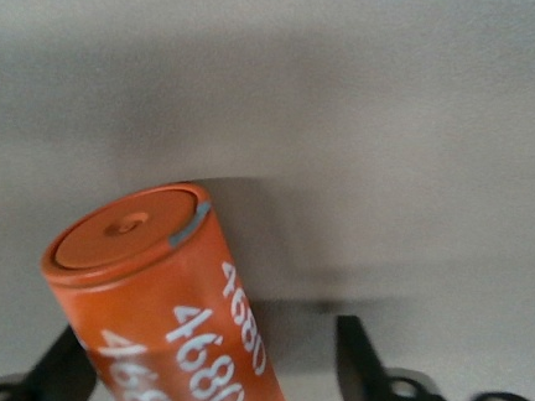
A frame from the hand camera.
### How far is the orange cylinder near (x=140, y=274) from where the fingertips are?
0.070 metres.

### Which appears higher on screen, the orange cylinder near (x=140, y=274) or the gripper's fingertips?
The orange cylinder near (x=140, y=274).

